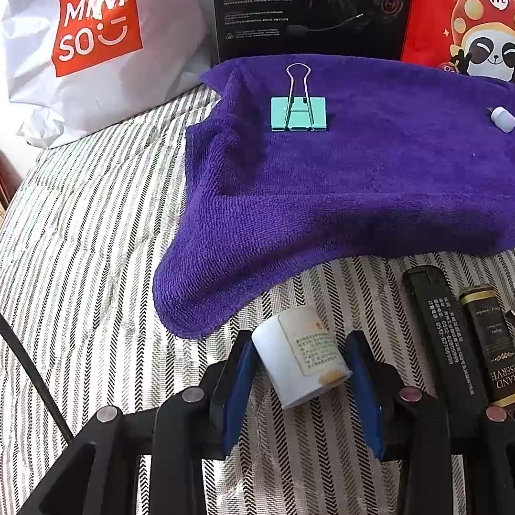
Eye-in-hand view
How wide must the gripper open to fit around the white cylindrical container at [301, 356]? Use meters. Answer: Maybe 0.027 metres.
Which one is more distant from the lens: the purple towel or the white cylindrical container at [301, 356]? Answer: the purple towel
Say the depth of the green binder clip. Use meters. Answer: Around 0.197 metres.
